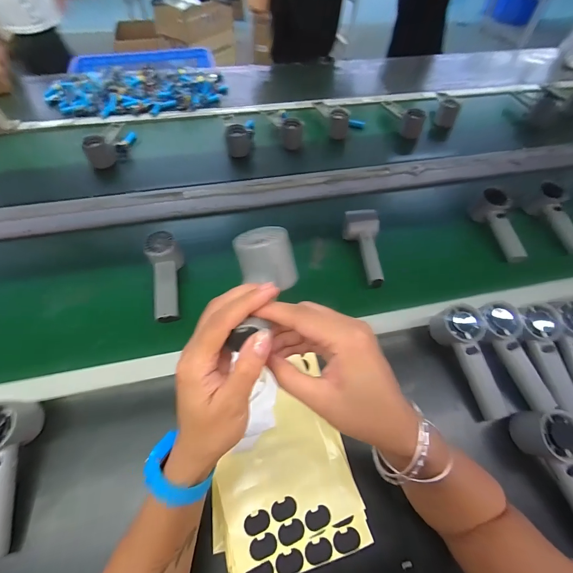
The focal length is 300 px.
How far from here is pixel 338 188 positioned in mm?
683

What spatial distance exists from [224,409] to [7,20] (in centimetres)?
232.5

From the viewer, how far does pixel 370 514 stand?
1.247ft

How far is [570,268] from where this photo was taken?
560 millimetres

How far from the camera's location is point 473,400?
1.392 ft

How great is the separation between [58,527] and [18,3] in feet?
7.217

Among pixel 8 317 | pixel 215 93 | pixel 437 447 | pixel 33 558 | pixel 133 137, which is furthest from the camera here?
pixel 215 93

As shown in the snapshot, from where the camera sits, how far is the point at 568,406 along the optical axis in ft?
1.339

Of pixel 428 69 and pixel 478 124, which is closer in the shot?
pixel 478 124

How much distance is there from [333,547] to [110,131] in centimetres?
92.2

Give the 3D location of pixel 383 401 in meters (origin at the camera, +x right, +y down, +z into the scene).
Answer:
(0.063, 0.075, 0.195)

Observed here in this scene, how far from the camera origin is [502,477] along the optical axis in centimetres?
40.6

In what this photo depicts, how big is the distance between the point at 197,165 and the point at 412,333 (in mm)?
647

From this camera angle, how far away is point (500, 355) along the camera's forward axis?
1.434ft

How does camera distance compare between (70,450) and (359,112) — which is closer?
(70,450)

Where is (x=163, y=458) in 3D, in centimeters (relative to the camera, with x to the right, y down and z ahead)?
(-9.6, 13.3, 23.4)

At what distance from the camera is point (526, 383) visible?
1.397 feet

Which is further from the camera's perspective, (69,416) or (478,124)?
(478,124)

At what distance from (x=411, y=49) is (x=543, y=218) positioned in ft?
5.621

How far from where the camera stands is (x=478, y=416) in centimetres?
42.1

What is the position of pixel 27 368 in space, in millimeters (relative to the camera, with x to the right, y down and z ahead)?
(-449, 142, 523)

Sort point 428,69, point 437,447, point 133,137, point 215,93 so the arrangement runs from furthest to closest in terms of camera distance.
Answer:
1. point 428,69
2. point 215,93
3. point 133,137
4. point 437,447

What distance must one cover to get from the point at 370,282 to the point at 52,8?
229.3 centimetres
